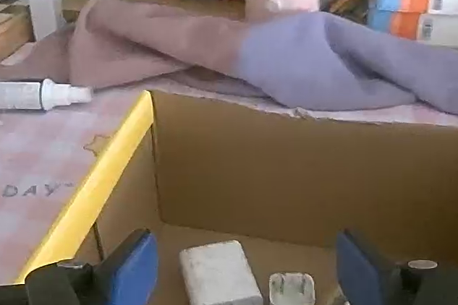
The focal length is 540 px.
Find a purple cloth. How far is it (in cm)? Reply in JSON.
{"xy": [335, 65], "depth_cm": 56.2}
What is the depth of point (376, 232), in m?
0.374
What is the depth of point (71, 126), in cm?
53.0
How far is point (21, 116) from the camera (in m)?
0.546
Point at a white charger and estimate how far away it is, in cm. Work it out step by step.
Position in the image: (220, 282)
Opposite edges: (187, 294), (254, 278)
Size in the image = √((254 - 187)² + (294 - 278)²) = 69 px
True size ≈ 4.4 cm
Distance from the camera = focal length × true size / size in the image = 540 × 4.4 / 69 = 34.4 cm
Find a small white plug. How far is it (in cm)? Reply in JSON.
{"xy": [289, 298], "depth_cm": 32.0}
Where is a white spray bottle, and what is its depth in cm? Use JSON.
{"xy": [35, 92], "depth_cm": 53.6}
